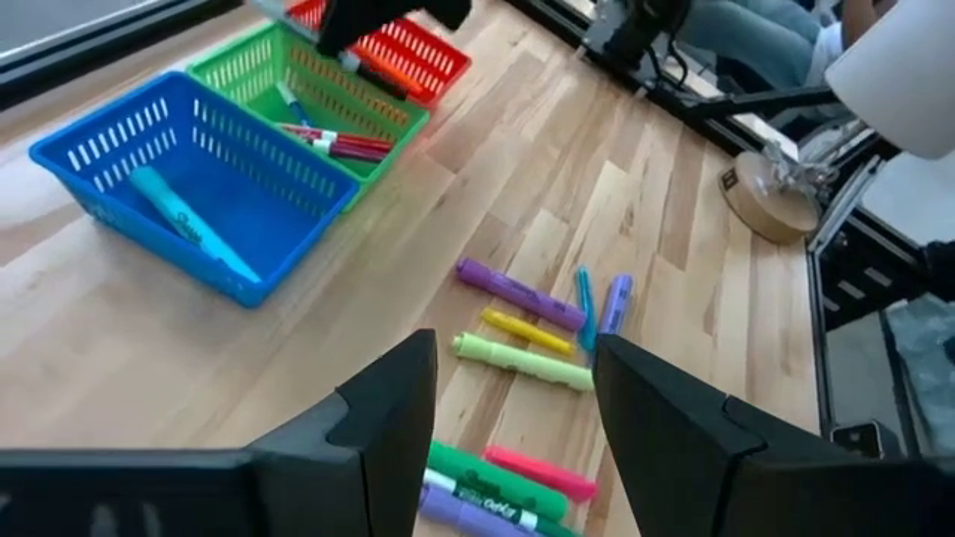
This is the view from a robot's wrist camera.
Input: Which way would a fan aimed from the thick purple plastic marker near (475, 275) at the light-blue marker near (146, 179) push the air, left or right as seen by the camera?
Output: left
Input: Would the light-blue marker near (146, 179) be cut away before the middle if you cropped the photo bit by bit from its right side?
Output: no
